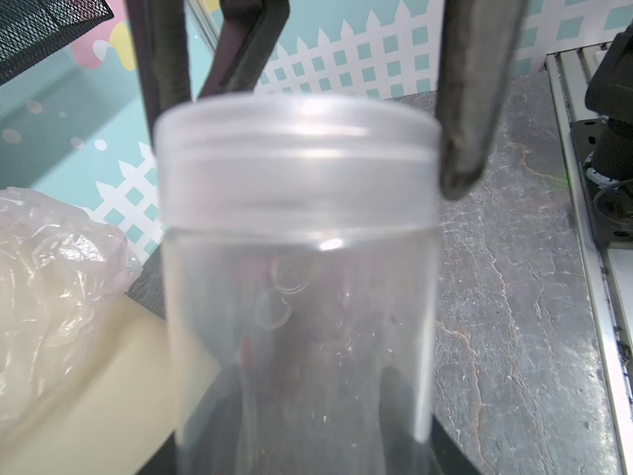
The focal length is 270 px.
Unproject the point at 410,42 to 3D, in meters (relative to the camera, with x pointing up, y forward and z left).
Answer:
(0.390, 0.560, -0.199)

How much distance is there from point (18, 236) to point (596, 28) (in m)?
0.79

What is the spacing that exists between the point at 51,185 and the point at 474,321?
2.262 feet

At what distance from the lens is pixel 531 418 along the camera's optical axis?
226mm

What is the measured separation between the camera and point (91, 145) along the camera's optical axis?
508 millimetres

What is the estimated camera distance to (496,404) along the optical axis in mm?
238

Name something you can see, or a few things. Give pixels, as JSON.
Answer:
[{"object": "clear jar", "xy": [297, 329]}]

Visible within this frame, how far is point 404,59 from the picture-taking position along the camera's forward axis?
1.931 feet

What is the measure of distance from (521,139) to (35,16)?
0.78 m

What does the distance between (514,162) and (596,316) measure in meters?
0.22

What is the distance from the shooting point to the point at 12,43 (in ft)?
1.26

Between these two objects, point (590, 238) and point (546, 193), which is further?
point (546, 193)

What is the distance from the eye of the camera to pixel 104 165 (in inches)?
20.87

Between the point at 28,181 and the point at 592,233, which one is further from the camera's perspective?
the point at 28,181

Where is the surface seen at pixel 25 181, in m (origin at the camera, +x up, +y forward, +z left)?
(0.090, 0.435, 0.496)

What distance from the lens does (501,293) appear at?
288mm

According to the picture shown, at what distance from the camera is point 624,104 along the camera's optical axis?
0.808 ft

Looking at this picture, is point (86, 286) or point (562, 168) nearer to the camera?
point (86, 286)
